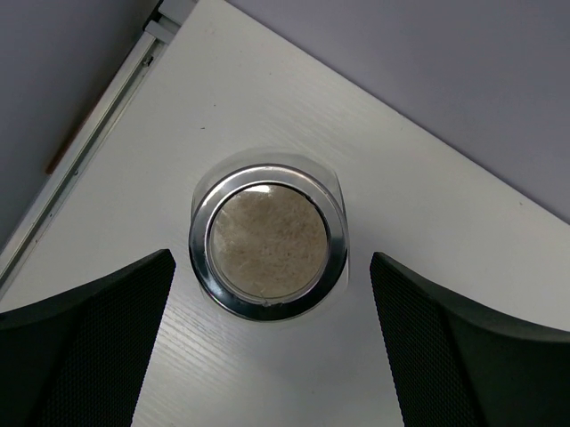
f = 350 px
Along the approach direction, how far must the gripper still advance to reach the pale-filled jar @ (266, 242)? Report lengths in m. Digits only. 0.006
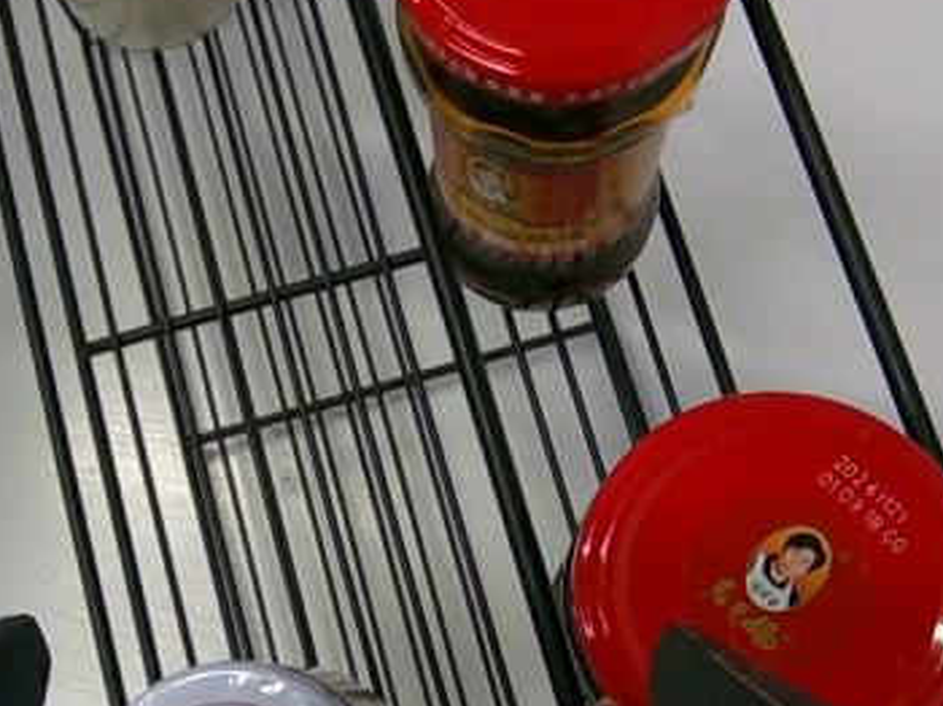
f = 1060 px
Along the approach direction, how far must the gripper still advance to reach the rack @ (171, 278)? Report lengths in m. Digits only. 0.311
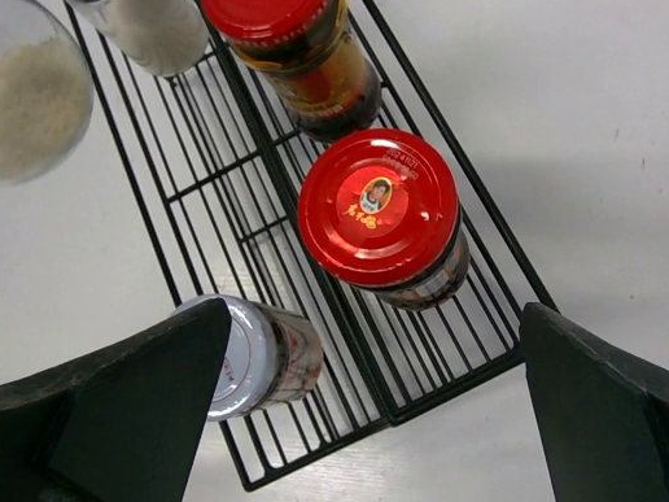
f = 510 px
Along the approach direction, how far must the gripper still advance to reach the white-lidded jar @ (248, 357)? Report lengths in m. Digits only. 0.034
